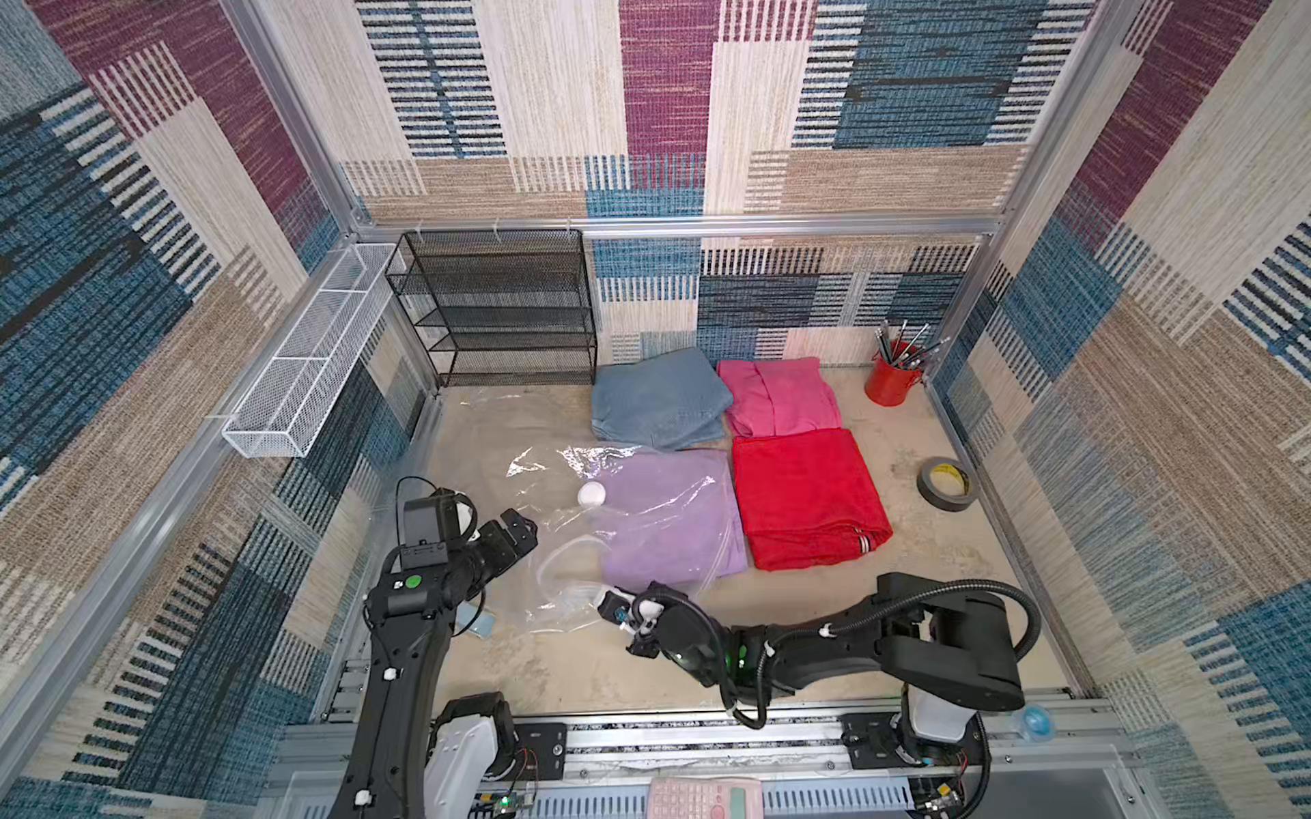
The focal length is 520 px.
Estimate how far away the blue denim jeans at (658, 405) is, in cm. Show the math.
Opposite edges: (591, 423), (726, 387)
Actual span ≈ 29.5 cm
Span in pixels = √((726 − 591)² + (423 − 387)²) = 140 px
Depth = focal length × actual span ÷ span in pixels = 520 × 29.5 ÷ 140 = 109.6 cm
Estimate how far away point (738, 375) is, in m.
1.167
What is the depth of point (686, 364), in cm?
115.3
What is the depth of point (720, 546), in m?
0.858
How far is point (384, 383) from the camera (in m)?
1.066
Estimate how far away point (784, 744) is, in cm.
76.6
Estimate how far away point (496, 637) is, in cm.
85.8
